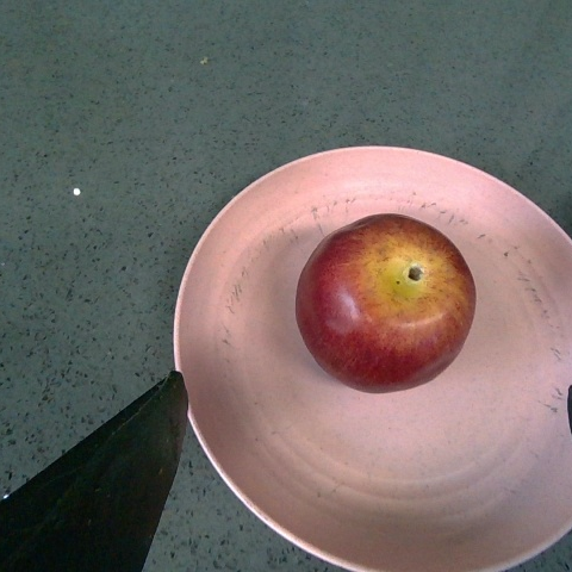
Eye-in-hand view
the apple located at x=385, y=286 forward distance from tips along the tool axis (metres): 0.084
the plate located at x=452, y=473 vertical offset from gripper line, tool frame (metres; count down as positive): 0.111
gripper advance to level with the plate located at x=452, y=473 (metres): 0.070
sideways alignment to the apple located at x=385, y=286 (metres; use signs: + is right): 0.013
the plate located at x=452, y=473 side relative to gripper (left/right): right
